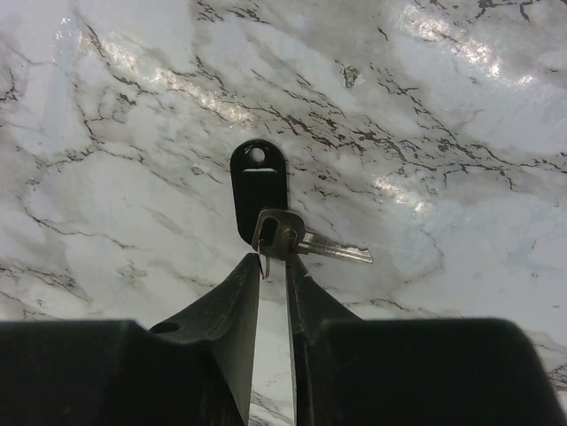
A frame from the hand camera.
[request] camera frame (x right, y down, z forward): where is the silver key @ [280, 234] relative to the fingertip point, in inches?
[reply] (0.1, -0.4, -0.1)
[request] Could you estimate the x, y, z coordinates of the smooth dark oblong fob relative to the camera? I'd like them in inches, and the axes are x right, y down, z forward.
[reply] (-0.4, -0.7, 5.4)
